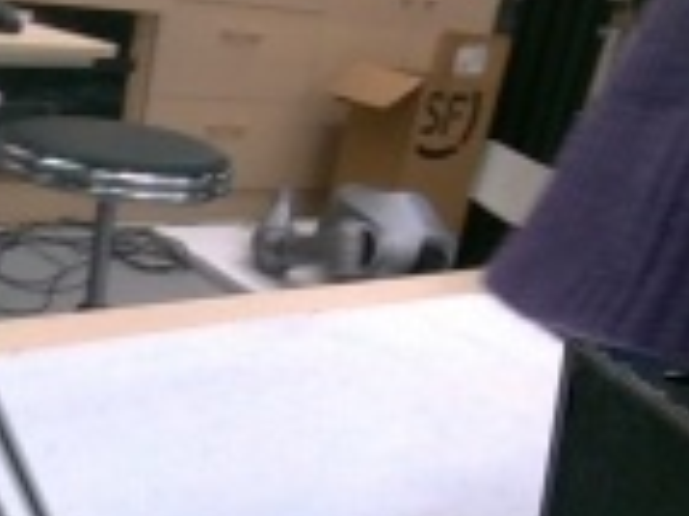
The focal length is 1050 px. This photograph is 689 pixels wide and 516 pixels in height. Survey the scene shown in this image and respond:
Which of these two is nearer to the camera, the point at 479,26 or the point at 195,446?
the point at 195,446

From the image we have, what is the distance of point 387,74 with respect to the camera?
340.2 centimetres

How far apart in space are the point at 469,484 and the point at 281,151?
9.807 ft

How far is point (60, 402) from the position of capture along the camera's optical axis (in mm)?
444

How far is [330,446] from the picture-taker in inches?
18.23

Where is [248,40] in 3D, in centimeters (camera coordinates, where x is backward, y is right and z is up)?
(-318.5, -29.6, 64.2)

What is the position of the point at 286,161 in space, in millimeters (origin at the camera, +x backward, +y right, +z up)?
(-3431, -197, 306)

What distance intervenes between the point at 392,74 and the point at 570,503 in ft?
10.963

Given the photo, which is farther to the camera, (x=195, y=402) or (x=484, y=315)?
(x=484, y=315)

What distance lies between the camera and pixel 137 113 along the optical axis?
302.7 cm

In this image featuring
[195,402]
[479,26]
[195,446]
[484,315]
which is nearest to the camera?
[195,446]

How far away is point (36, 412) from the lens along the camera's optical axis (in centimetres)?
42.8

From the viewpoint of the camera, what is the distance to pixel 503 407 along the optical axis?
1.804ft

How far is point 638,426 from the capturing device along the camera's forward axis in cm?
9.9

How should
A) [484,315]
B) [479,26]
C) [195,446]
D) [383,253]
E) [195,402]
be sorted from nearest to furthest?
[195,446] → [195,402] → [484,315] → [383,253] → [479,26]

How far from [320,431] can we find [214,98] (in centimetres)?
277.5

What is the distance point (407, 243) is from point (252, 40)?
0.890 meters

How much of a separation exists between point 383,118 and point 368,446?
2856 millimetres

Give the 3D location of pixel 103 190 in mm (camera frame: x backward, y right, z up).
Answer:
(-1255, -292, 84)

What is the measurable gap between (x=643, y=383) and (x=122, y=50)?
9.905 feet

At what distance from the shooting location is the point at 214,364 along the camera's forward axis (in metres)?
0.523

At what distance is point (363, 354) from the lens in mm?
583

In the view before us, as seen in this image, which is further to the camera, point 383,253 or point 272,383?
point 383,253
